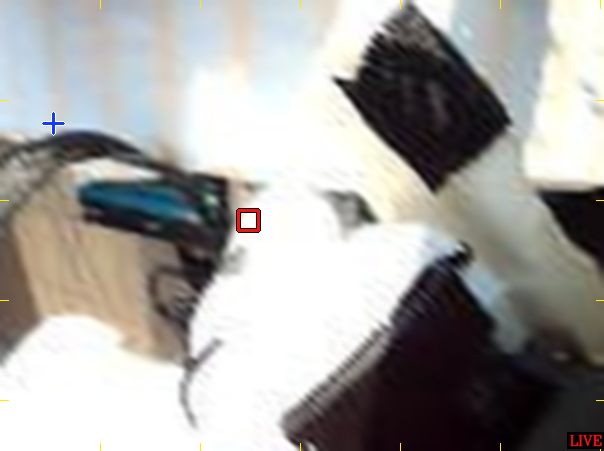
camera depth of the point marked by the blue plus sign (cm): 30
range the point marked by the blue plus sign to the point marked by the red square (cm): 23
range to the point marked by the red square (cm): 32
